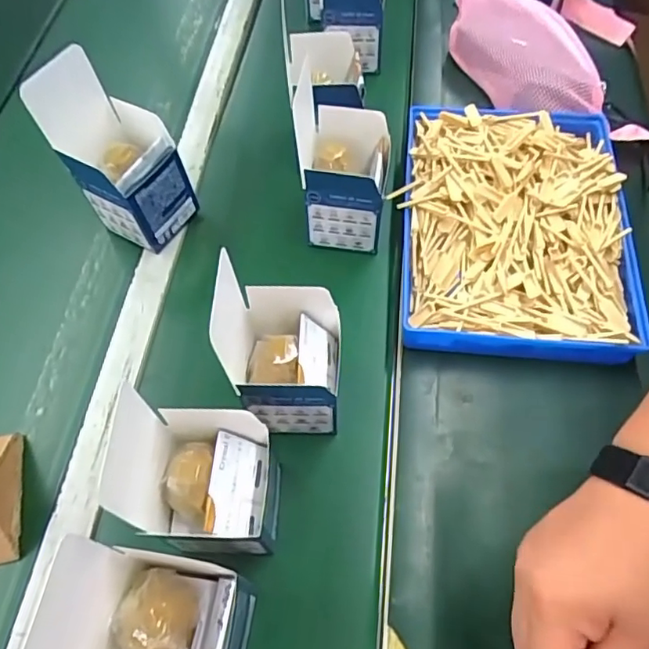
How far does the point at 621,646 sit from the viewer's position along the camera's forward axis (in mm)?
278

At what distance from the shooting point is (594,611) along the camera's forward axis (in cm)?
28.2

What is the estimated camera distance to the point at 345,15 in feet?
2.356

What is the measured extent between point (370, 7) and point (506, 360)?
0.485 meters

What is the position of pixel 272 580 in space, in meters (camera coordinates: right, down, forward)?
(-0.043, 0.213, 0.452)

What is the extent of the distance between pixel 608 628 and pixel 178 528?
0.305m

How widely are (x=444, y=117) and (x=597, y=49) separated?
12.79 inches

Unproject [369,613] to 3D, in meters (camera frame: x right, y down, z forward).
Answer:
(0.040, 0.255, 0.478)

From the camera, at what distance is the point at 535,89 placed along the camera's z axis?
675 millimetres

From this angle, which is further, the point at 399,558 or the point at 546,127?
the point at 546,127

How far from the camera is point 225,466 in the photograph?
426mm

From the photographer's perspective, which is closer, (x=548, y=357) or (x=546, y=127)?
(x=548, y=357)

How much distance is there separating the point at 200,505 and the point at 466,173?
44.4 cm

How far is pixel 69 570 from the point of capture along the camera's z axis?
1.090 feet

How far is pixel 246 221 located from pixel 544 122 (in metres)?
0.383

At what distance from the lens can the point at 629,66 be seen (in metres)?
0.793

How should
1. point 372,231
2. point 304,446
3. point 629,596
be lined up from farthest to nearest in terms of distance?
point 372,231
point 304,446
point 629,596

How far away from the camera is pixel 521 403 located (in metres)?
0.521

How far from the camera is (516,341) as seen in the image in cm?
51.9

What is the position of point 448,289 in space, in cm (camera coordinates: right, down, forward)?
(12.8, -3.6, 56.6)

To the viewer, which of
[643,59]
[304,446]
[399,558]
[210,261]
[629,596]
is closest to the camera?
[629,596]

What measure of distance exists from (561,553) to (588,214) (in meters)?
0.392

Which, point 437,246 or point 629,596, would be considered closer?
point 629,596
